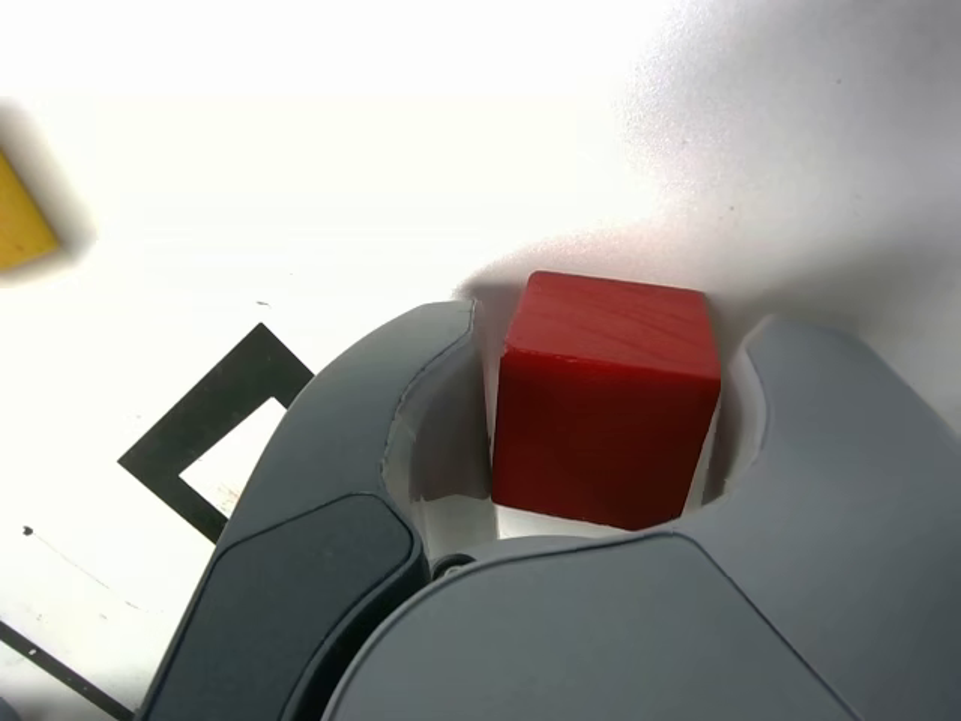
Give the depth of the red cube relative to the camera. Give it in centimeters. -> 11.1 cm
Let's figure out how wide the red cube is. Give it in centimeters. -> 4.0 cm
